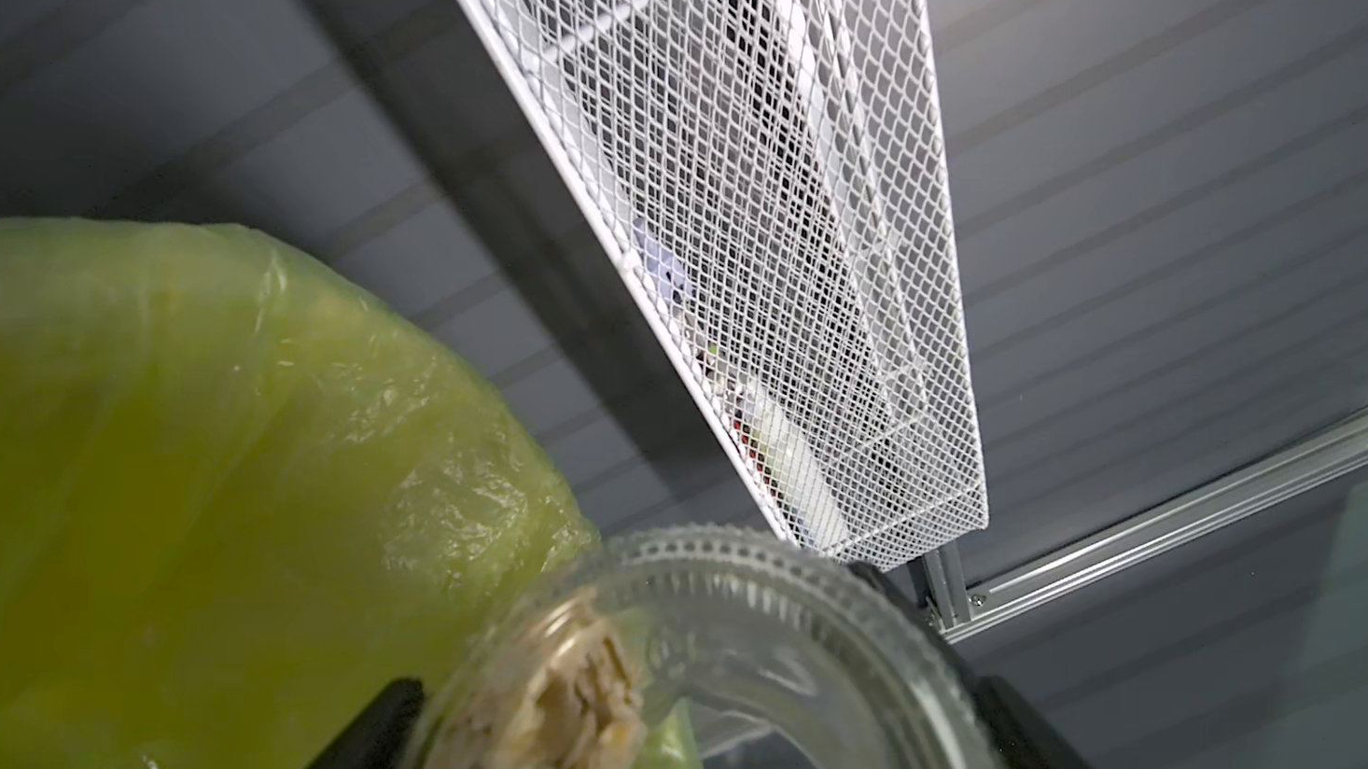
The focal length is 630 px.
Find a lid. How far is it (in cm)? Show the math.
Pixel: (538, 762)
Endpoints: (422, 721), (977, 721)
Apparent span = 977 - 422 = 555 px
Actual span ~ 6.6 cm
Distance from the camera = focal length * actual span / apparent span = 630 * 6.6 / 555 = 7.5 cm
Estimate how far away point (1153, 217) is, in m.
0.410
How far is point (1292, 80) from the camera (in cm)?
36.6
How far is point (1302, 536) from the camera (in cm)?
63.2
